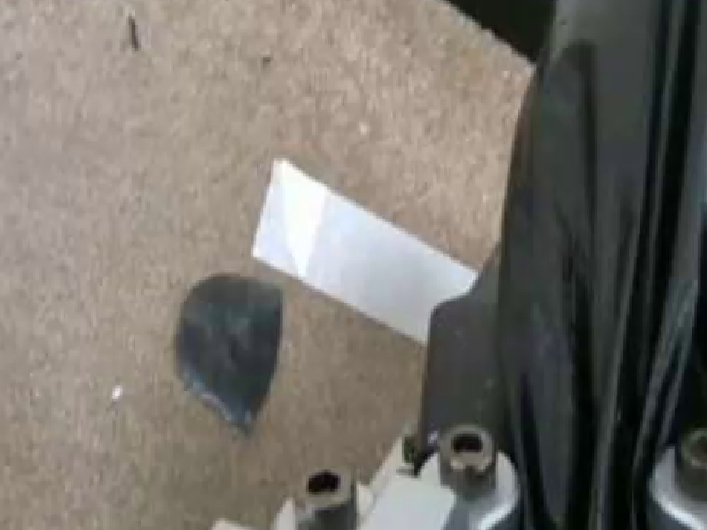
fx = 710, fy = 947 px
[request] In three-dimensional space, how far apart are point [550, 481] and point [292, 410]?
[reply] 290 mm
[request] Compute the depth of point [106, 115] in camera coordinates.
[reply] 399 mm
[request] Estimate how far point [659, 360] lies from point [473, 154] in the physical scene.
[reply] 394 mm
[request] Camera-to-point [550, 481] range?
[reply] 101 mm
[request] Tell me: point [214, 346] or point [659, 360], which is nearer the camera?
[reply] point [659, 360]
